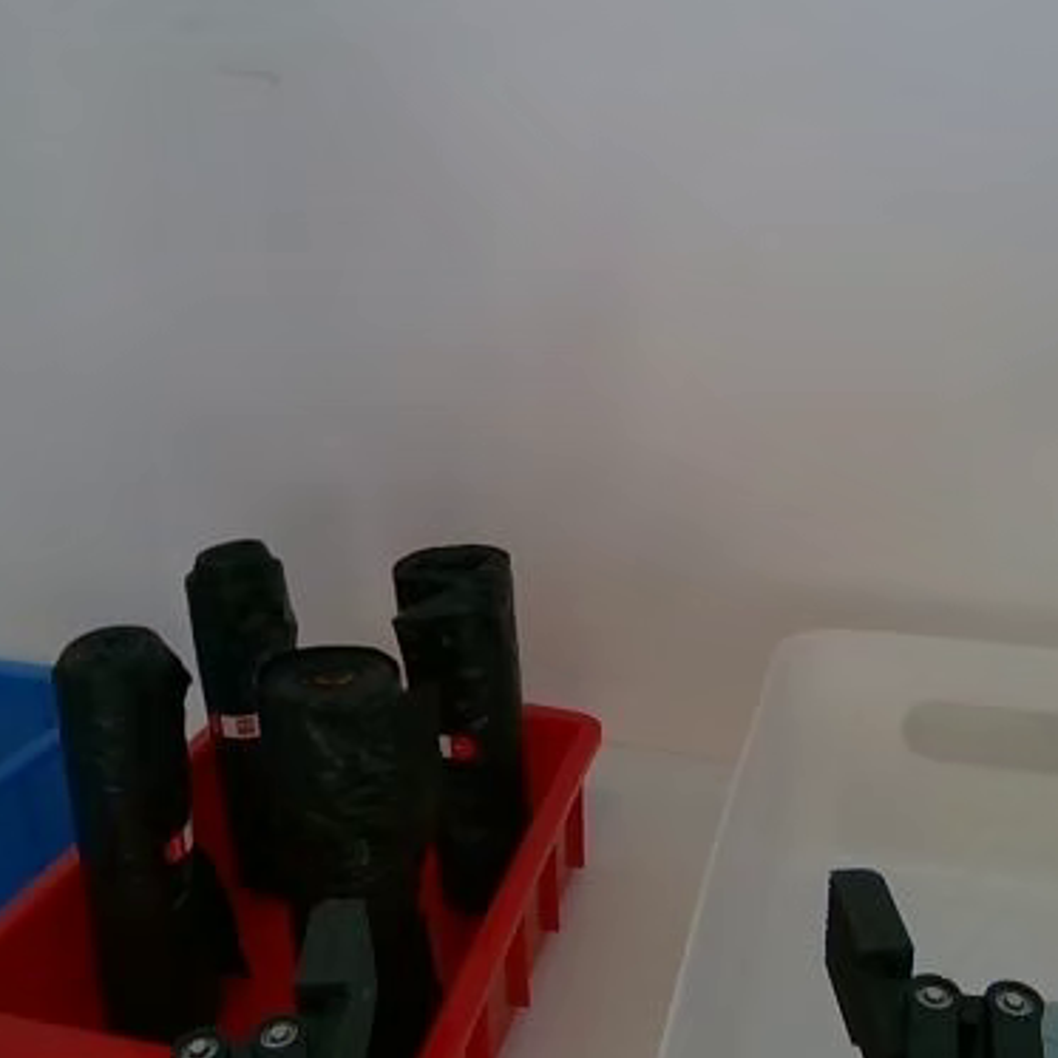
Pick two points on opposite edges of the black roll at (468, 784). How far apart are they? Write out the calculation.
Actual span ≈ 15.8 cm
Edge pixels: (449, 549), (479, 911)
Span in the image = √((479 - 449)² + (911 - 549)²) = 363 px
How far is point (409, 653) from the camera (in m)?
0.44
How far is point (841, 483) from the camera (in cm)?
53.9
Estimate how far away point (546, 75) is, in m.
0.51
